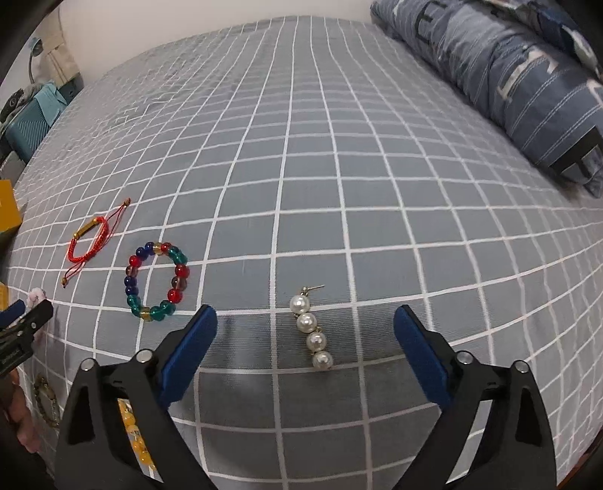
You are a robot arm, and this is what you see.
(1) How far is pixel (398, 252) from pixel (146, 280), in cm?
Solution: 18.6 cm
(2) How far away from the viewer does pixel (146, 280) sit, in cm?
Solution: 14.4 cm
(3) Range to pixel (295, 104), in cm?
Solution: 28.3 cm
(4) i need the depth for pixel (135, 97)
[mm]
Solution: 385 mm
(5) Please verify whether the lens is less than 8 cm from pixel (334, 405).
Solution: no
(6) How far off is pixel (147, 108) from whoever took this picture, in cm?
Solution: 32.6 cm
